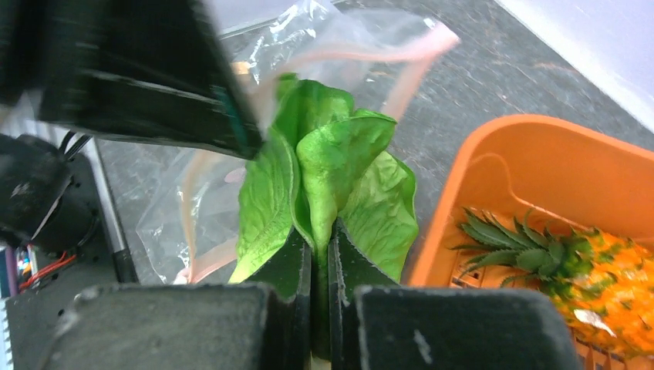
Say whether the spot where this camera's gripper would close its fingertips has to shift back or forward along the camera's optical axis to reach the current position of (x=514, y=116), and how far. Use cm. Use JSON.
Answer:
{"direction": "forward", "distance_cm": 11.4}

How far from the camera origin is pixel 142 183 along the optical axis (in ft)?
1.335

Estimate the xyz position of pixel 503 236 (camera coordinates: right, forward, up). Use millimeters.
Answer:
(173, 322, -49)

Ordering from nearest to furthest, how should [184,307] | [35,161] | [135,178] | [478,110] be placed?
[184,307], [35,161], [135,178], [478,110]

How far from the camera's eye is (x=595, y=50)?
52.8cm

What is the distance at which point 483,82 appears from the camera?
51.2 cm

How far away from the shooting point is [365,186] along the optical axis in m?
0.143

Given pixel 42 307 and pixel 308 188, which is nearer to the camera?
pixel 308 188

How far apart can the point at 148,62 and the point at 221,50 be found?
0.025 meters

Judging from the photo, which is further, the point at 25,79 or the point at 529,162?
the point at 529,162

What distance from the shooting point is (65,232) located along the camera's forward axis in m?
0.338

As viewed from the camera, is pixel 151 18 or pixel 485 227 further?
pixel 485 227

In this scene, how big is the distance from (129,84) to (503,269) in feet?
1.199

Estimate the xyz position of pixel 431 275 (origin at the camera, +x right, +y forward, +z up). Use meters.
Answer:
(0.111, 0.347, -0.093)

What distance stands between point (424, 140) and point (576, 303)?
0.823ft

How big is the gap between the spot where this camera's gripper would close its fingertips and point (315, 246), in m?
0.044

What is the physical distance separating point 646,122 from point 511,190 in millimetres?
358

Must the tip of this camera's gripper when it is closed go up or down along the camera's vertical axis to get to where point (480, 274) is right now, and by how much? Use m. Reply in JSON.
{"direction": "down", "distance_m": 0.076}

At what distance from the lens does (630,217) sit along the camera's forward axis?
0.954 ft

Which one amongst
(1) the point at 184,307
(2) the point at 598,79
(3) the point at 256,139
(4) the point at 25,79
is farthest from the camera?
(2) the point at 598,79

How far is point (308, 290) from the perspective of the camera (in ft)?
0.244

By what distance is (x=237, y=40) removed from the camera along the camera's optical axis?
0.531 metres

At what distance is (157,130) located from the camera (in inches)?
5.11

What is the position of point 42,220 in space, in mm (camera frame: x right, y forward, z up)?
(-241, 280, -29)

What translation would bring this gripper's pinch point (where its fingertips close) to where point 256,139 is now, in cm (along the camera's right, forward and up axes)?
(-3.0, 0.5, 3.9)

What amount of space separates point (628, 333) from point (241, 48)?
0.561m
